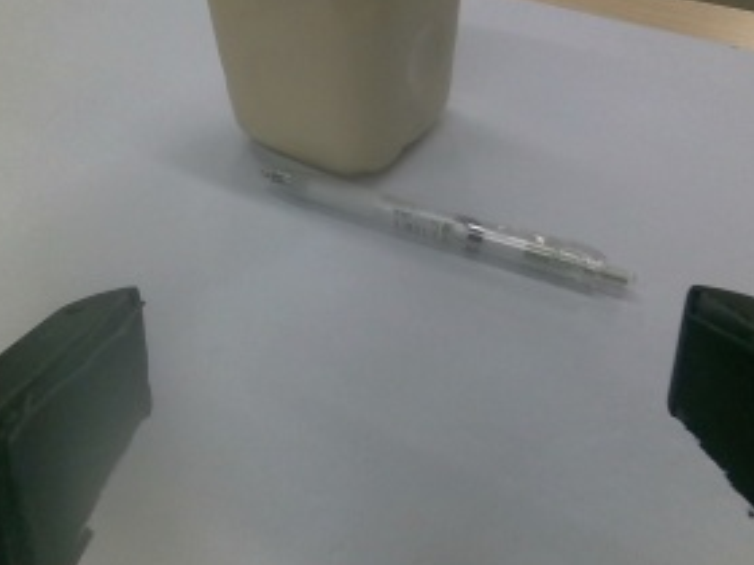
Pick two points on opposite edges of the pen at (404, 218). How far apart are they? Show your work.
True size ≈ 14.4 cm
Edges: (272, 184), (632, 278)
Size in pixels = √((632 - 272)² + (278 - 184)²) = 372 px
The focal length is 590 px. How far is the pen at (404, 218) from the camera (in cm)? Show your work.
Distance = focal length × true size / size in pixels = 590 × 14.4 / 372 = 22.8 cm
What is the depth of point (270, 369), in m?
0.19
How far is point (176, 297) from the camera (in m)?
0.21
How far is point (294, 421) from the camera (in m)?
0.17
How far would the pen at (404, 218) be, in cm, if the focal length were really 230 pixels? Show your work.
Distance = focal length × true size / size in pixels = 230 × 14.4 / 372 = 8.9 cm
